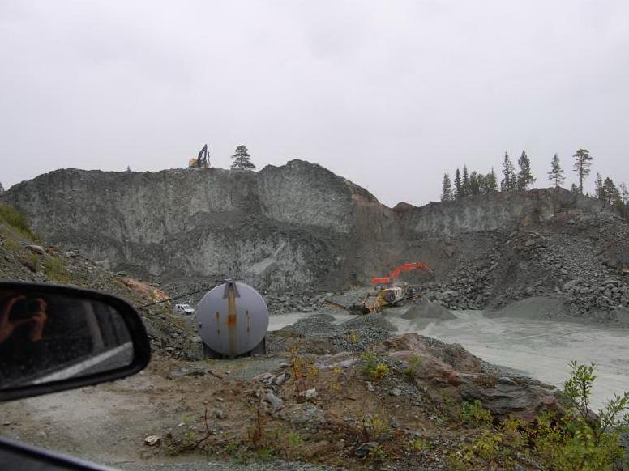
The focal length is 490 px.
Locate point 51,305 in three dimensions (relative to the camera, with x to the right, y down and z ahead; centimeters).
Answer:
(-102, 27, 193)

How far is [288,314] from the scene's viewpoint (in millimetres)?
27831

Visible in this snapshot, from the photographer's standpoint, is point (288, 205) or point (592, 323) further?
point (288, 205)

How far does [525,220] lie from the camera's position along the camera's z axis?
34.4 m

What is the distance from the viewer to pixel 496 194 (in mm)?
37822

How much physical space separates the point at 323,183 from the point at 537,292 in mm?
18418

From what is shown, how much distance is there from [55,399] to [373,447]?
396 cm

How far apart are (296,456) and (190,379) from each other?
3.51 m

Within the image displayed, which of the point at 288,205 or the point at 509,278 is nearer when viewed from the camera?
the point at 509,278

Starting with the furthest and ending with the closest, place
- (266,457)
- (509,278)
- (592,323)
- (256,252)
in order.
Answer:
(256,252), (509,278), (592,323), (266,457)

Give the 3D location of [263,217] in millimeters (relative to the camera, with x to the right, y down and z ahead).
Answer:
(-4016, -1445, 39306)

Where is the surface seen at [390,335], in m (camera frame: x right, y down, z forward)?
(2.43, 3.21, 15.80)

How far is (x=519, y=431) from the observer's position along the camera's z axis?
6.06 m

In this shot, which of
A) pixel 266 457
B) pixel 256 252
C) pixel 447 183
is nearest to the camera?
pixel 266 457

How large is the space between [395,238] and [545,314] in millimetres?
17594

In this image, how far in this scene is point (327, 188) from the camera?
39.1m

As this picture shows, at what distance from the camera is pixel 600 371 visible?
549 inches

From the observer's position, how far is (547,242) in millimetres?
30498

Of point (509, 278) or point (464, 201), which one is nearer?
point (509, 278)

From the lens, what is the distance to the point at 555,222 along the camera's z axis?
32748 millimetres

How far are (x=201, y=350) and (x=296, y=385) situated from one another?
549 cm

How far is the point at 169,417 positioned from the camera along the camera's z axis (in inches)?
234

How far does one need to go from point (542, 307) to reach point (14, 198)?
3724cm
